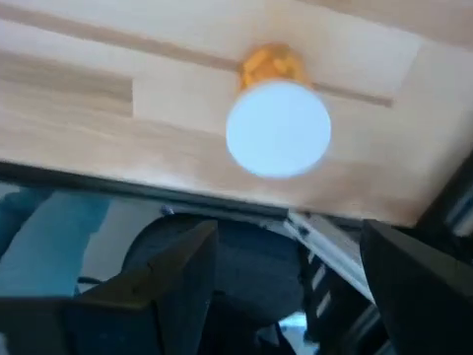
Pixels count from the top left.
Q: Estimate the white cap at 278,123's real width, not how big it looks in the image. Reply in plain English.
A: Maybe 1.7 inches.
